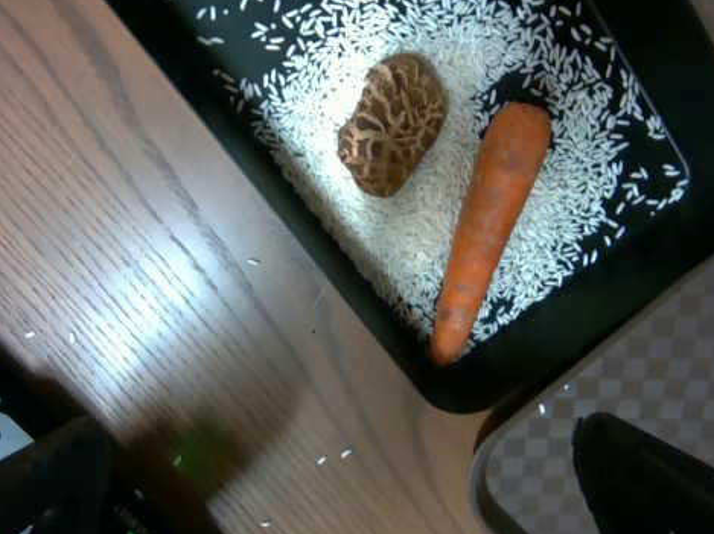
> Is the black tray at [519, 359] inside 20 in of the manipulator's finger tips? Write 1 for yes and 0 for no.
1
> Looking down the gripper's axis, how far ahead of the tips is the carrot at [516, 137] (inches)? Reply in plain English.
6 in ahead.
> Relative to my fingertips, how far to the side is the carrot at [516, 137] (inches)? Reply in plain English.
Approximately 3 in to the right.
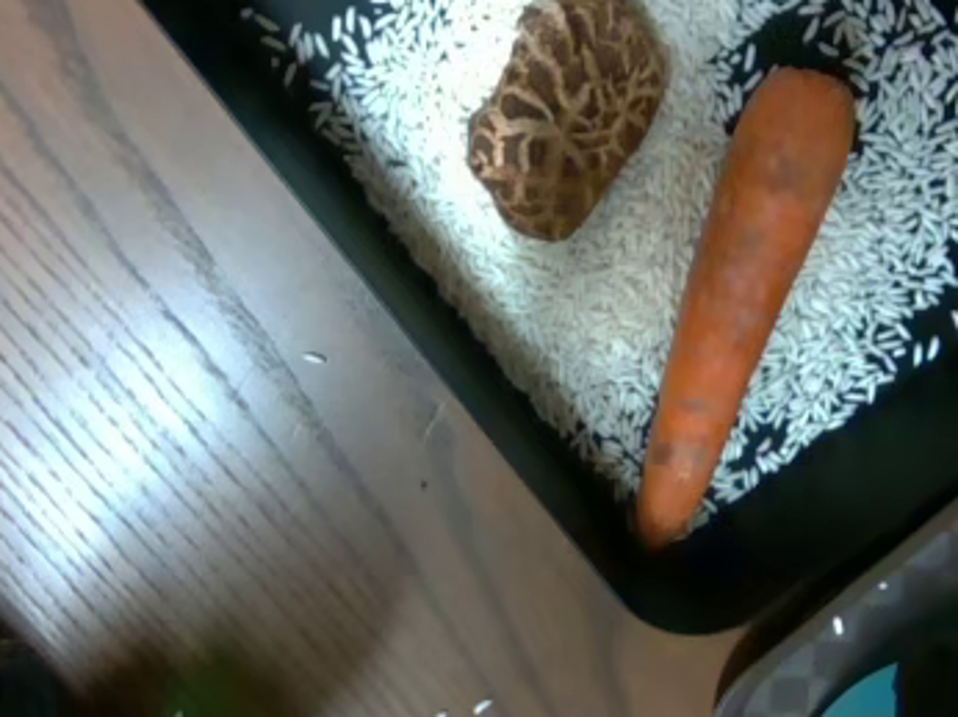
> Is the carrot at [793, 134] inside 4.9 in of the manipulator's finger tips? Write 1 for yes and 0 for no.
0
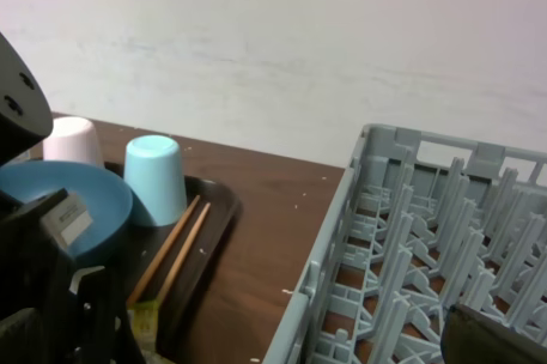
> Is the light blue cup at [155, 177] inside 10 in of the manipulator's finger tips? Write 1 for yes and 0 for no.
0
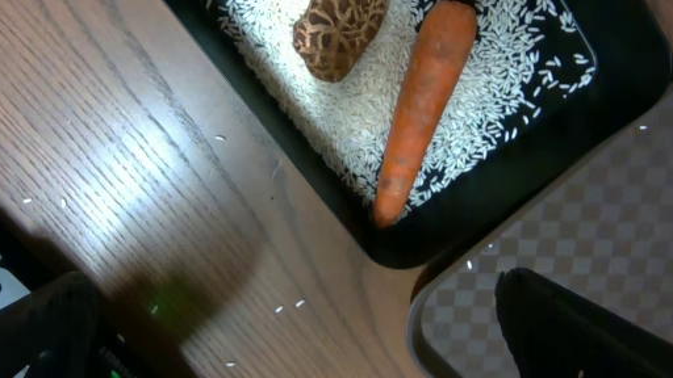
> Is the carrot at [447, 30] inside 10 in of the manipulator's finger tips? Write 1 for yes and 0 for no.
1
